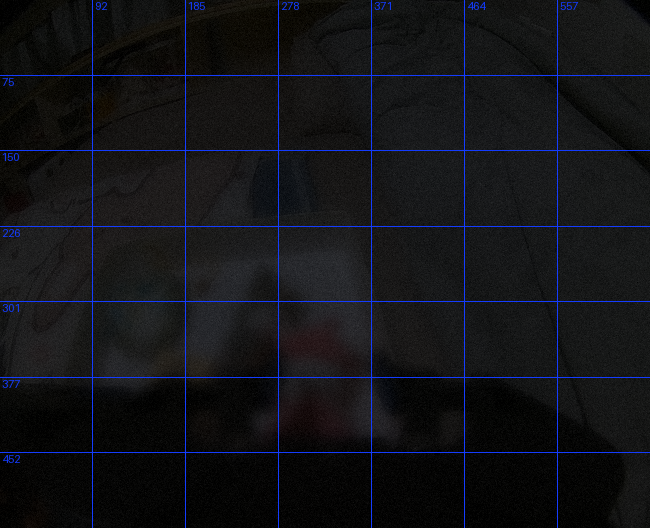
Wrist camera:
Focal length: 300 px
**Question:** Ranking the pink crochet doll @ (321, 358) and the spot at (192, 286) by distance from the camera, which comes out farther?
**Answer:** spot at (192, 286)

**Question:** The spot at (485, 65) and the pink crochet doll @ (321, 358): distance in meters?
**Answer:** 0.515

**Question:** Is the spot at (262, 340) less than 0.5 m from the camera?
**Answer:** yes

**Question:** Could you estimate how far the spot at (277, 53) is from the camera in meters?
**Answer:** 0.921

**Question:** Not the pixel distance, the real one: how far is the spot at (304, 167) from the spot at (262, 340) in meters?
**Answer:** 0.308

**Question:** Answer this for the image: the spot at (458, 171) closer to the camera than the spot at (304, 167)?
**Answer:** yes

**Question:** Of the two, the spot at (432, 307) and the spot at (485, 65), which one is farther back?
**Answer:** spot at (485, 65)

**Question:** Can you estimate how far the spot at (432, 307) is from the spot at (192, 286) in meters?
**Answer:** 0.245

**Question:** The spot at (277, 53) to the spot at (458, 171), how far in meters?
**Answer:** 1.064

